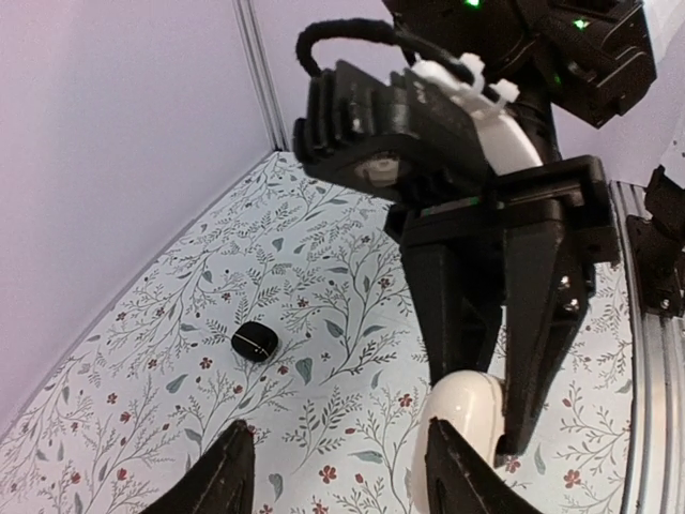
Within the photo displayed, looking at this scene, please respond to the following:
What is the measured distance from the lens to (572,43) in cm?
14.3

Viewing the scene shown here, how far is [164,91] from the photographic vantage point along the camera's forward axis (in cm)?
54.8

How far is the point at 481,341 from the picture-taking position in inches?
6.14

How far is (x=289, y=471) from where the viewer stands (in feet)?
0.98

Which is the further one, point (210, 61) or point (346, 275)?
point (210, 61)

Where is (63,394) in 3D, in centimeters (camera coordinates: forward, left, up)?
(38.7, 38.9, -20.1)

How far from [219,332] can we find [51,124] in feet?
1.26

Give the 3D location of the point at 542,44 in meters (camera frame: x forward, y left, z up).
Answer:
(0.149, -0.106, 0.108)

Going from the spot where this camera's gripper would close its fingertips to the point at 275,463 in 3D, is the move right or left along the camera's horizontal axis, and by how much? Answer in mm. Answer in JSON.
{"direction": "left", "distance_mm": 62}

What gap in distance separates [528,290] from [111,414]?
46.6 centimetres

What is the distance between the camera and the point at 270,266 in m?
0.52

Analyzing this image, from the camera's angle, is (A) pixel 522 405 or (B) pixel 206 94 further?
(B) pixel 206 94

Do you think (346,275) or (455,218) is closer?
(455,218)

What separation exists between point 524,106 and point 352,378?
0.996 feet

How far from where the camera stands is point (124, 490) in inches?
11.34

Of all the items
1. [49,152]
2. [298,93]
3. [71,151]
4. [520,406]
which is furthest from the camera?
[298,93]

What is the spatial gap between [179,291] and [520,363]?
50.0cm

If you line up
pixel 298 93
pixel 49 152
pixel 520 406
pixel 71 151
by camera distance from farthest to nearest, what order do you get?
pixel 298 93, pixel 71 151, pixel 49 152, pixel 520 406

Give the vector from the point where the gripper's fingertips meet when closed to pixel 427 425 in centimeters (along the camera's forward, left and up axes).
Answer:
(1.1, -2.7, -0.3)

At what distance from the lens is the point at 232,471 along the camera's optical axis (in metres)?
0.07

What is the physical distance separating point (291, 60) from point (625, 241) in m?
0.71

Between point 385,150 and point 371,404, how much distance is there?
31.4 centimetres

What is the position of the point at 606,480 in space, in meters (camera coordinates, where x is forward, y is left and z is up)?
(0.228, -0.245, -0.209)

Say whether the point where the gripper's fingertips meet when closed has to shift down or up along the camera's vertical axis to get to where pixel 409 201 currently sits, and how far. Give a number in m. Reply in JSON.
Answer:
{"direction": "up", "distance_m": 0.068}

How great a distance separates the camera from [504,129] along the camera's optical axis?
114 millimetres

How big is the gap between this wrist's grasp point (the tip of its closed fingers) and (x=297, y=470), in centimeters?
26.0

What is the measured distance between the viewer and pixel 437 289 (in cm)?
13.7
